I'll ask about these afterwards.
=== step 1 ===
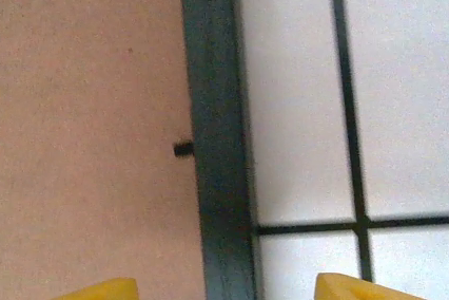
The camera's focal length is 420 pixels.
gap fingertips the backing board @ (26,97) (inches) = 3.8
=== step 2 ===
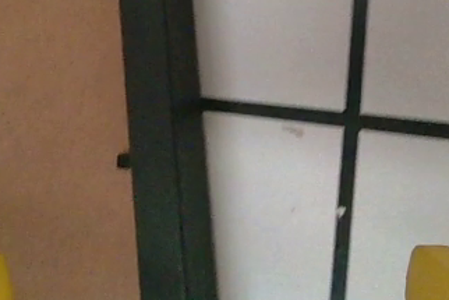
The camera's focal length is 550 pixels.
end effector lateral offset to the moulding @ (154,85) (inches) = left 0.5
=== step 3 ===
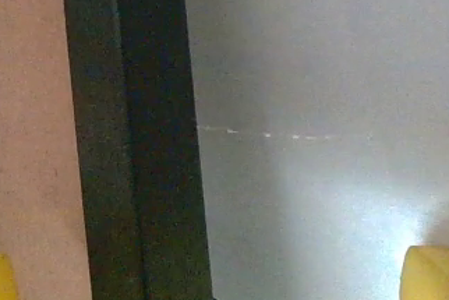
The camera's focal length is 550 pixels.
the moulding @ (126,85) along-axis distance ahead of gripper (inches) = 0.3
